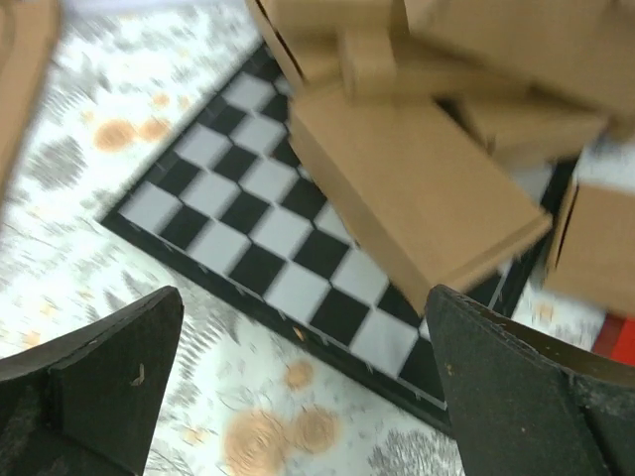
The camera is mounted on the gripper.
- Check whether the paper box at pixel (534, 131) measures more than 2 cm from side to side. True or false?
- true
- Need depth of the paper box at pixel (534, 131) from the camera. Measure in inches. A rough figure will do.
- That's 12 in.
